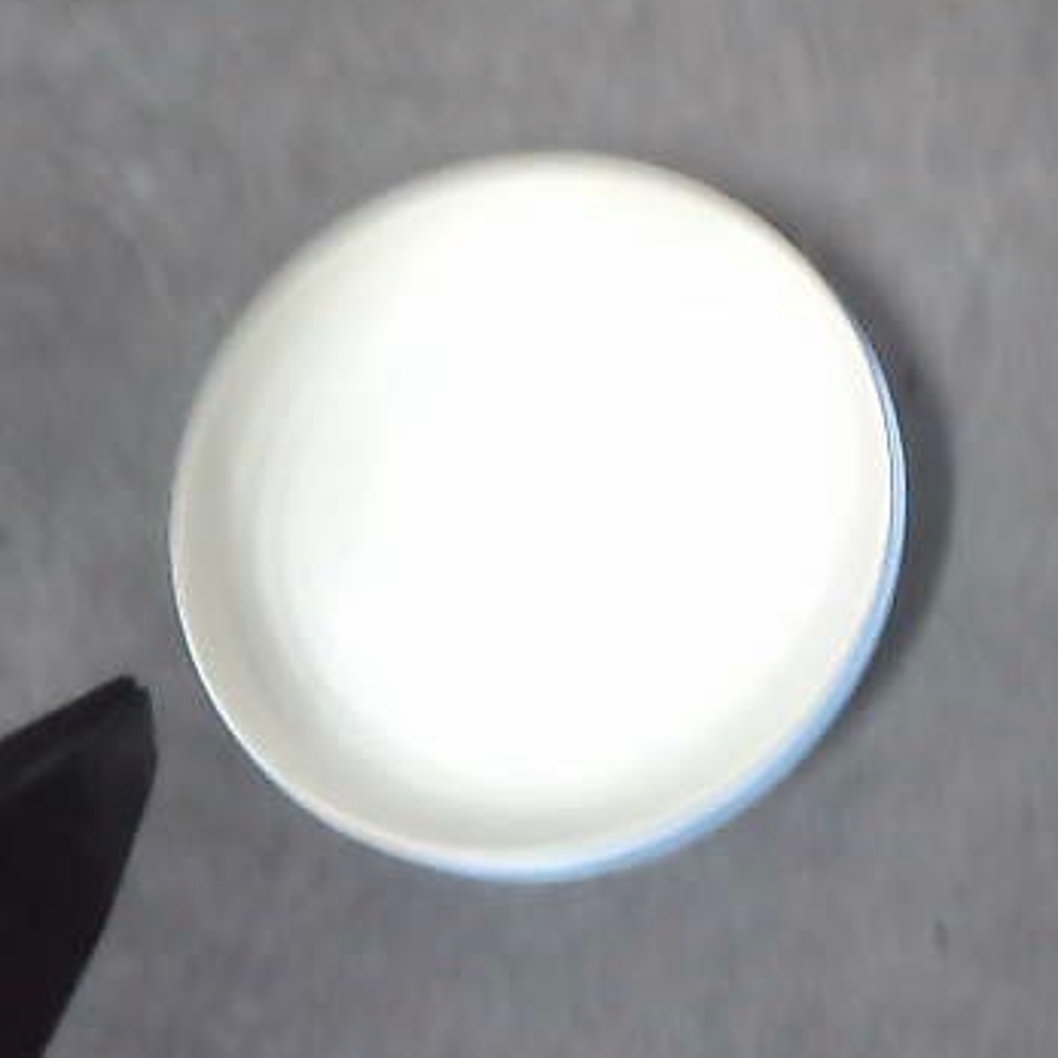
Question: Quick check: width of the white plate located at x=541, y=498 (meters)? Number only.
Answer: 0.202

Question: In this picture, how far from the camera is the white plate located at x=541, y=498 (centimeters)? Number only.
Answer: 40.5

